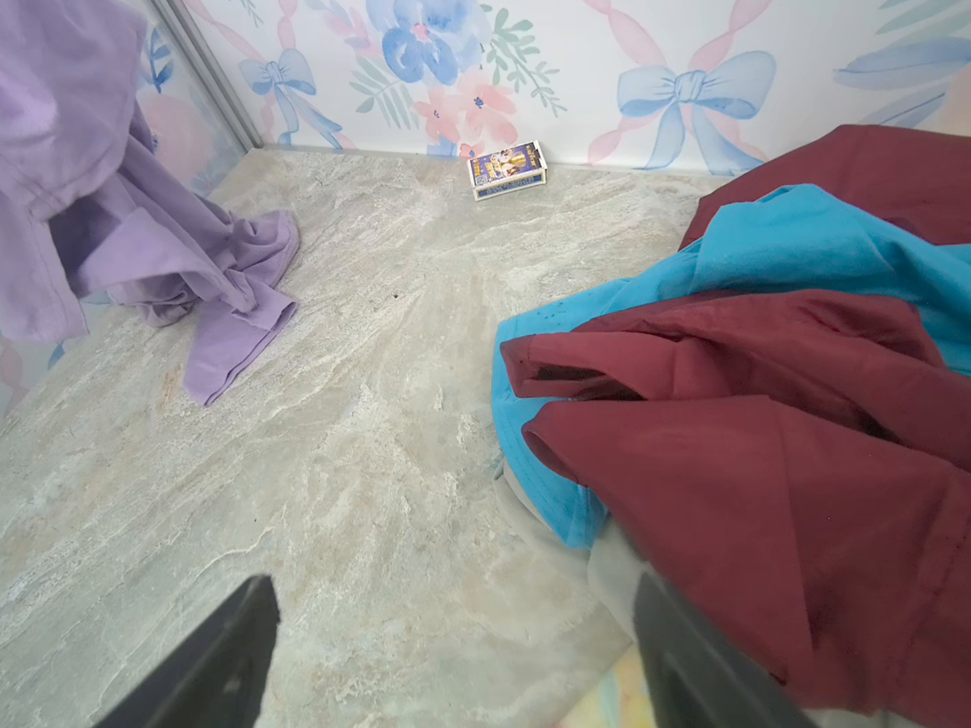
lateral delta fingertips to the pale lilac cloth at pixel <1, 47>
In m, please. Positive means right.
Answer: -0.276
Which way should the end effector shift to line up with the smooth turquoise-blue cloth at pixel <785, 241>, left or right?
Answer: right
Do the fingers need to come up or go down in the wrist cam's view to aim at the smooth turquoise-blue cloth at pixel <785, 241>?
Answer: up
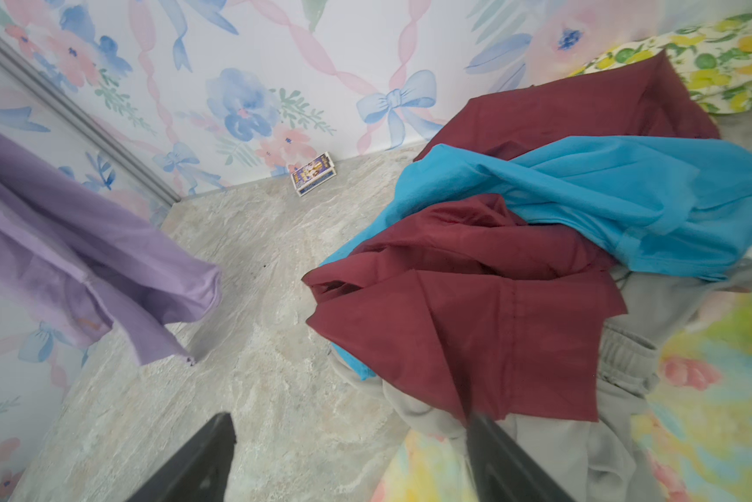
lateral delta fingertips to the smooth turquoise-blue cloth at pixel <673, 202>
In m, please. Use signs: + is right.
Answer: 0.268
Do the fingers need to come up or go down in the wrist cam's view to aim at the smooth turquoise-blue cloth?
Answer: up
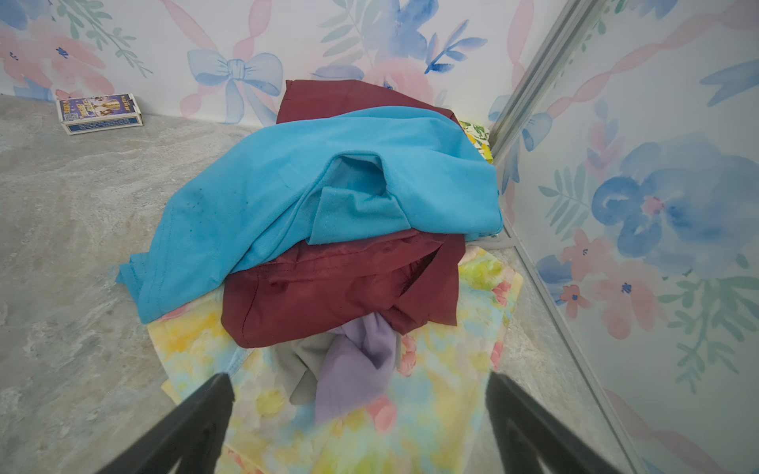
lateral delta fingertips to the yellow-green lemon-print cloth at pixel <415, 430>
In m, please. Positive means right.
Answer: 0.054
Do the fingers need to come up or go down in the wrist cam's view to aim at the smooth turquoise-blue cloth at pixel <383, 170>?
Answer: up
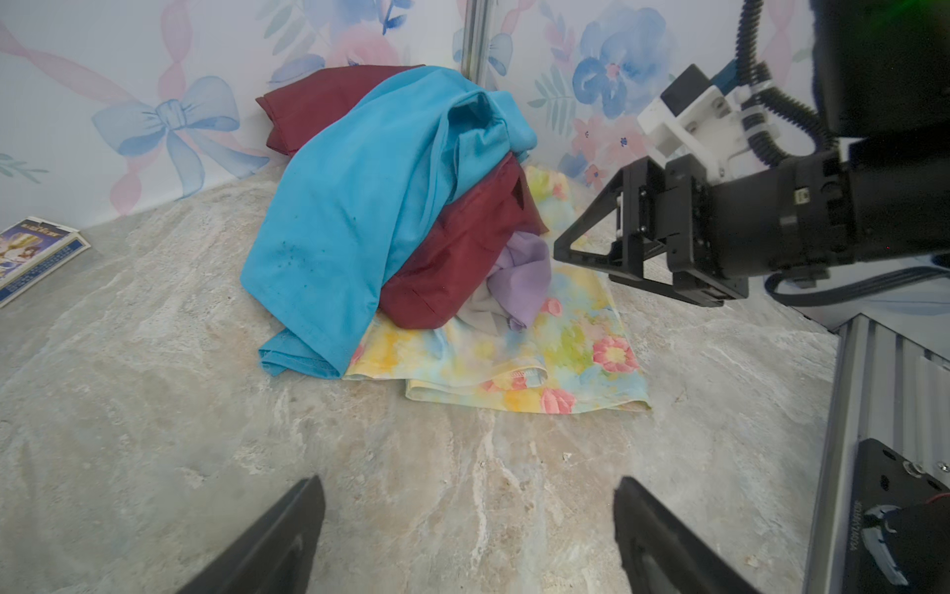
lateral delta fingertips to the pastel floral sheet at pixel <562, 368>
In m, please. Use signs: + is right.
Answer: 0.099
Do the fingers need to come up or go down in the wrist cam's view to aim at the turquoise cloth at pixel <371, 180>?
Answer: up
